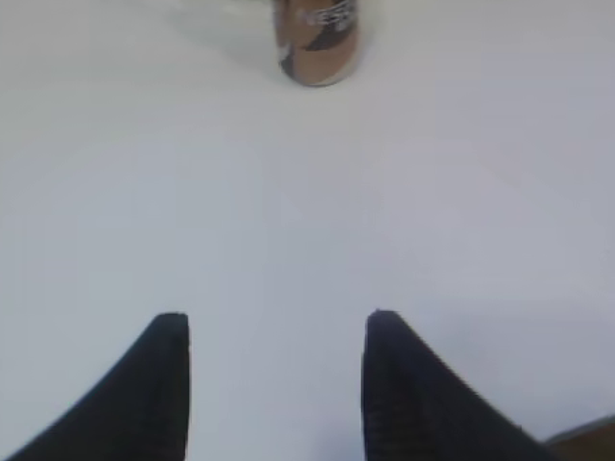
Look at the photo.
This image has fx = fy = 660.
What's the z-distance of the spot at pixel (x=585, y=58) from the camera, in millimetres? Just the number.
468
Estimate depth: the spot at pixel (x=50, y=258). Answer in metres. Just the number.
0.395
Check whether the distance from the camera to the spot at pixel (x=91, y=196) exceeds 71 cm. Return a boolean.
false
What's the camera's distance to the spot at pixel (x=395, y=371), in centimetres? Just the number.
9.6
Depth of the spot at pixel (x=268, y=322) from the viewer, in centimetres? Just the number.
36.9
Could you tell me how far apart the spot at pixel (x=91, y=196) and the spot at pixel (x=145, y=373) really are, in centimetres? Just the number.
34.8
